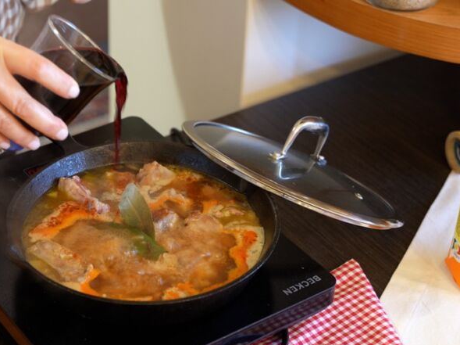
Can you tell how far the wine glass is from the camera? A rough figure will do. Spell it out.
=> One hundred twelve centimetres
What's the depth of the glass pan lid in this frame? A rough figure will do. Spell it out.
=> One hundred twenty-three centimetres
